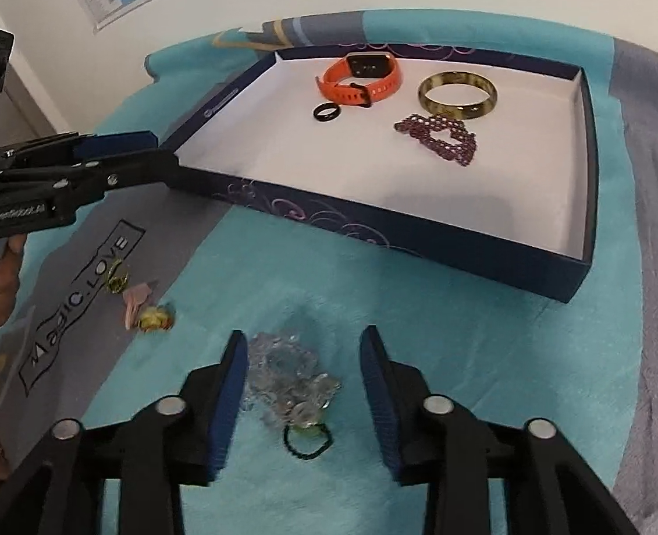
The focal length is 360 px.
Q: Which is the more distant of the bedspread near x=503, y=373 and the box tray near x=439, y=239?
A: The box tray
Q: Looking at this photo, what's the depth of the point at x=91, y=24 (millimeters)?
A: Roughly 514 millimeters
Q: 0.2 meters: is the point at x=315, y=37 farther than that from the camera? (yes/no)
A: Yes
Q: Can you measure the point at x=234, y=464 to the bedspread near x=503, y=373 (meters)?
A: Roughly 0.119 meters
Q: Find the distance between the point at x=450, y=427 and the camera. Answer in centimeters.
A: Roughly 7.1 centimeters
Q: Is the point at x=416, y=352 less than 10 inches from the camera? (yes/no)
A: Yes
